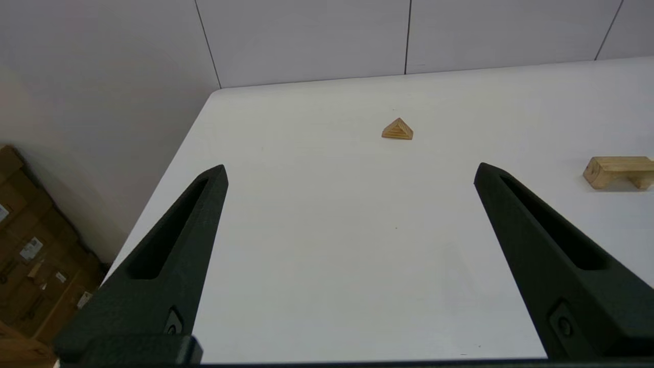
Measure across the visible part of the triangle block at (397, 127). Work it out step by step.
True size ≈ 3.9 cm
Opposite edges: (386, 127), (411, 129)
Apparent size = √((411 - 386)² + (129 - 127)²) = 25 px
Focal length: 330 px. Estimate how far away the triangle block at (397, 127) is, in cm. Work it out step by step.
Depth = focal length × true size / apparent size = 330 × 3.9 / 25 = 51.5 cm
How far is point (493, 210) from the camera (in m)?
0.114
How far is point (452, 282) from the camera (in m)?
0.323
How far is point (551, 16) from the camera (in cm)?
63.8
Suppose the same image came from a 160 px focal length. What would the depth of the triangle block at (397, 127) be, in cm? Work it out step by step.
Depth = focal length × true size / apparent size = 160 × 3.9 / 25 = 25.0 cm
